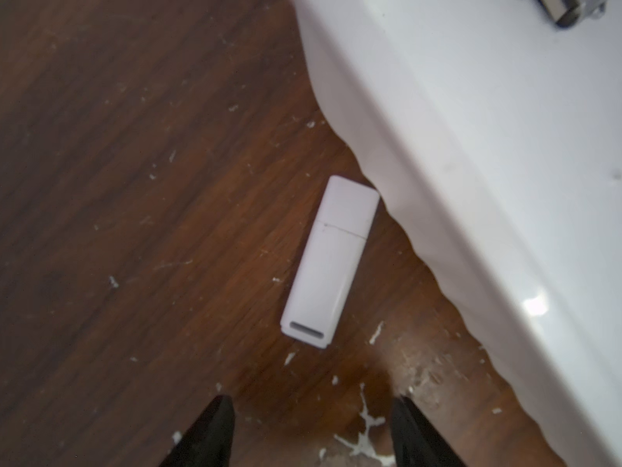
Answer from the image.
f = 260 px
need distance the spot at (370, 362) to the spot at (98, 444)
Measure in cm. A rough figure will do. about 11 cm
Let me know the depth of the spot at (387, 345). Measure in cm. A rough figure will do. about 10 cm
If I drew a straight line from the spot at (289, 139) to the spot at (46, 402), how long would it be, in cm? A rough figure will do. about 13 cm
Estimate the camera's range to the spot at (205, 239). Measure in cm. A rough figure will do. about 10 cm
